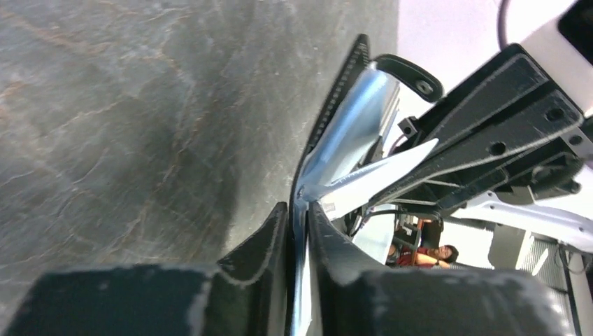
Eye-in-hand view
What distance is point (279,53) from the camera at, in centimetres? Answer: Around 22.3 cm.
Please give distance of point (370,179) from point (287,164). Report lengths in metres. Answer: Around 0.122 m.
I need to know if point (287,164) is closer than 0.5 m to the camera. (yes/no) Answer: Yes.
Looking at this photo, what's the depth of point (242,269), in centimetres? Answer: Around 7.1 cm.
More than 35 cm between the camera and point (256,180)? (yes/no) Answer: No.
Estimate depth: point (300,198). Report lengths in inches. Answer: Around 5.3 in.
